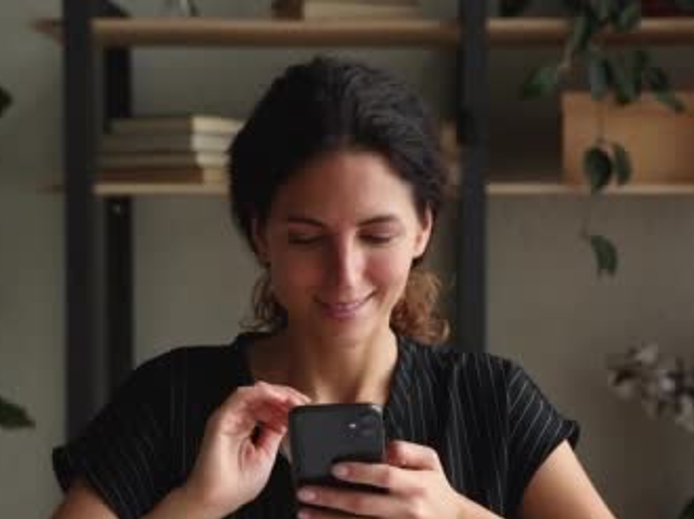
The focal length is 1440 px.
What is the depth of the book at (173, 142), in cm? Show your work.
Endpoints: (100, 142), (230, 142)
Actual span ≈ 25.8 cm
Apparent span = 230 − 100 = 130 px
Depth = focal length × actual span / apparent span = 1440 × 25.8 / 130 = 285.8 cm
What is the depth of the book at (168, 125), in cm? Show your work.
Endpoints: (109, 123), (243, 123)
Actual span ≈ 26.3 cm
Apparent span = 243 − 109 = 134 px
Depth = focal length × actual span / apparent span = 1440 × 26.3 / 134 = 282.6 cm
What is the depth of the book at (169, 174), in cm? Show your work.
Endpoints: (97, 175), (226, 175)
Actual span ≈ 25.6 cm
Apparent span = 226 − 97 = 129 px
Depth = focal length × actual span / apparent span = 1440 × 25.6 / 129 = 285.8 cm
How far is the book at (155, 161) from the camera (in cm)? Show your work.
Endpoints: (97, 159), (228, 160)
Actual span ≈ 25.8 cm
Apparent span = √((228 − 97)² + (160 − 159)²) = 131 px
Depth = focal length × actual span / apparent span = 1440 × 25.8 / 131 = 283.6 cm
